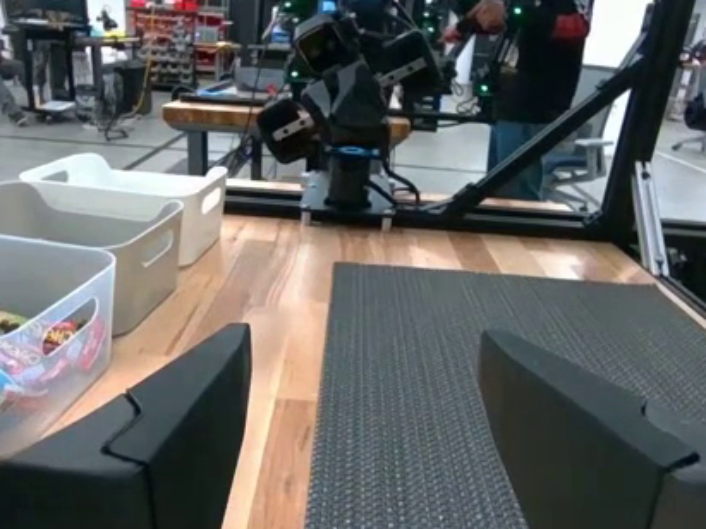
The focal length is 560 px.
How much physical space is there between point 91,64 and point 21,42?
0.54 m

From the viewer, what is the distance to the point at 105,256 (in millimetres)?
413

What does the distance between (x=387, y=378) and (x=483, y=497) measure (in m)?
0.12

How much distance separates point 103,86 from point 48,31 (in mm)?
545

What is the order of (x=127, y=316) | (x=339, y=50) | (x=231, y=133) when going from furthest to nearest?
(x=231, y=133), (x=339, y=50), (x=127, y=316)

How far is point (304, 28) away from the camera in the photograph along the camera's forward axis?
554 mm

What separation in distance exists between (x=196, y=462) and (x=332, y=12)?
555mm

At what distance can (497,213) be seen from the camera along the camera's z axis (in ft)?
2.62

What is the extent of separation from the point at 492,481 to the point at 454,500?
3.0 centimetres

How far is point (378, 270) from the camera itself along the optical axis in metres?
0.63

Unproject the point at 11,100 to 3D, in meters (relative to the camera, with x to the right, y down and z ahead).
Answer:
(-2.717, -1.303, 4.252)

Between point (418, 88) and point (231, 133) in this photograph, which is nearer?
point (418, 88)

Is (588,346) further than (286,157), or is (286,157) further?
(286,157)

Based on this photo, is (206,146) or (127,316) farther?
(206,146)

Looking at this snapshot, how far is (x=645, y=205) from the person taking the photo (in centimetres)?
72.5

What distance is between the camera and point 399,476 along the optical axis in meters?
0.34

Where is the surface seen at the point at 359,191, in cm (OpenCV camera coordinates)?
(0.8, -9.9, 75.4)

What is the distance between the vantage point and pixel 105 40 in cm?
423.3

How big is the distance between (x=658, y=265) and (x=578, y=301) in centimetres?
16.6

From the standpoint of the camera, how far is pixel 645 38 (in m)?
0.69

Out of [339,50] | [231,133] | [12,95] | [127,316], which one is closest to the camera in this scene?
[127,316]

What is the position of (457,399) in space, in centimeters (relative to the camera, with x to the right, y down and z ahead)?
(7.7, 9.9, 41.5)

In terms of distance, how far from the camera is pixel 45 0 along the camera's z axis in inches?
161.42
